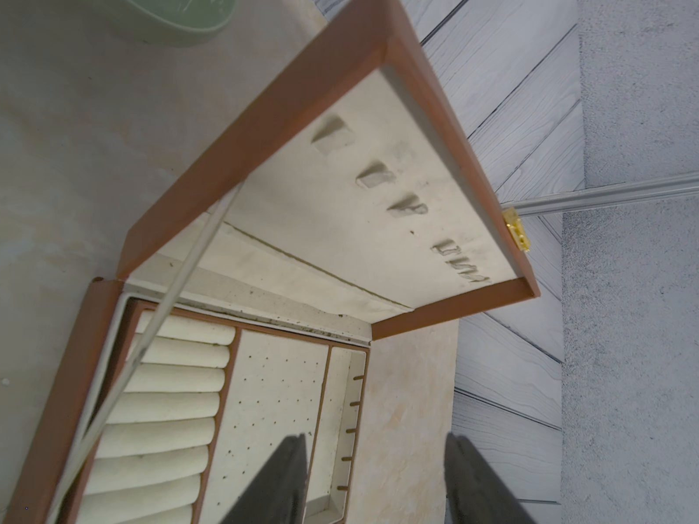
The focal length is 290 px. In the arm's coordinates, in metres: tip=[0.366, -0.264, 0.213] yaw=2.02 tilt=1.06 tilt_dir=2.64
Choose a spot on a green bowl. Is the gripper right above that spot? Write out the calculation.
Green bowl: at (166, 22)
Spot straight below the gripper: (181, 379)
Error right in the image ≈ -0.016 m
Error up in the image ≈ 0.185 m
Image right, in the arm's axes = (cos(yaw), sin(yaw)) = (cos(2.02), sin(2.02)) = (-0.434, 0.901)
Image up, in the arm's axes = (-sin(yaw), cos(yaw)) = (-0.901, -0.434)
Move = error right × image right + error up × image up = -0.016 × (-0.434, 0.901) + 0.185 × (-0.901, -0.434) = (-0.160, -0.095) m
New position = tip + move = (0.366, -0.264) + (-0.160, -0.095) = (0.206, -0.359) m
Length of the move = √((-0.160)² + (-0.095)²) = 0.186 m
Lined up (within 0.02 m)? 0.186 ≥ 0.02, so no
